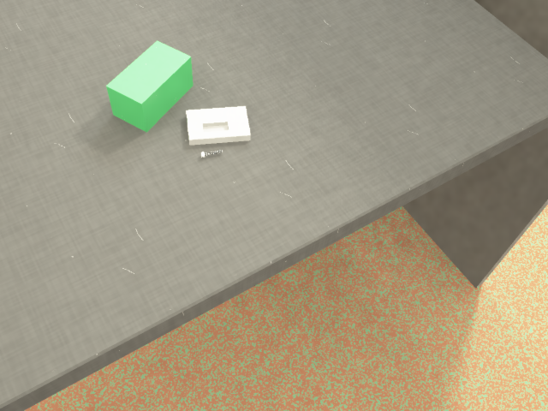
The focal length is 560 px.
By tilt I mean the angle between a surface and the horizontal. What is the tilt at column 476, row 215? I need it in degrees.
90 deg
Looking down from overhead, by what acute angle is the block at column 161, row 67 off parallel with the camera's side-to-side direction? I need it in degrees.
59 deg
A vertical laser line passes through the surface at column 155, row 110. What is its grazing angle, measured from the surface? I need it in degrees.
0 deg
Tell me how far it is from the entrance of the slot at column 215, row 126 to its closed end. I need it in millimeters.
5 mm
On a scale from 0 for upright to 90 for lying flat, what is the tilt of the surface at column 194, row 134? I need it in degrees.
90 deg
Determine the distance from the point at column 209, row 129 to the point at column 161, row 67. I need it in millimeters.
80 mm
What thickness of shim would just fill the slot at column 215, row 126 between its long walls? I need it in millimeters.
12 mm
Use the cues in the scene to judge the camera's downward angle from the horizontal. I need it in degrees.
55 deg
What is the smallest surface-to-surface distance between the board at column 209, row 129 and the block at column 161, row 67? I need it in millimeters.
20 mm
